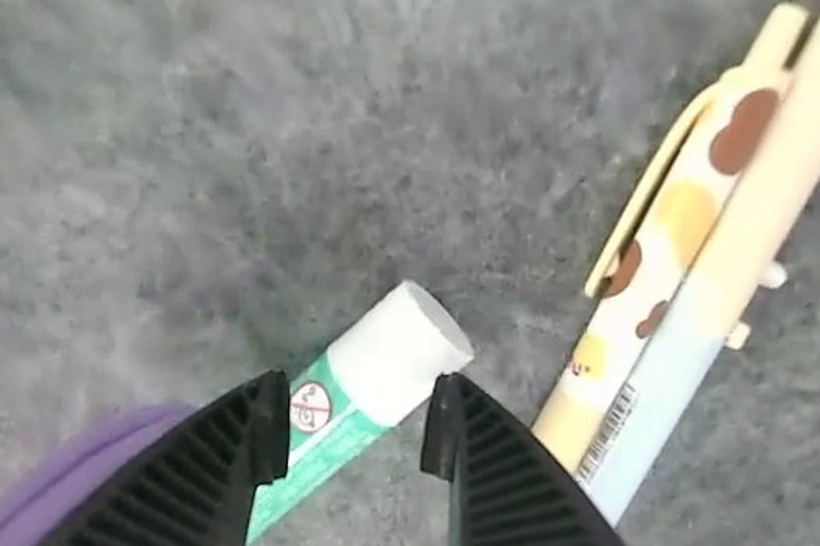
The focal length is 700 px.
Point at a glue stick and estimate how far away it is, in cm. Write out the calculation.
Pixel: (385, 360)
Endpoints: (300, 375), (365, 448)
Apparent size = sqrt((365 - 300)^2 + (448 - 375)^2) = 98 px
Real size: about 1.9 cm
Distance = focal length * real size / apparent size = 700 * 1.9 / 98 = 13.6 cm
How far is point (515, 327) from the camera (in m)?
0.140
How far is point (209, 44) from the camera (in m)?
0.138
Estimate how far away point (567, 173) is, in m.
0.133
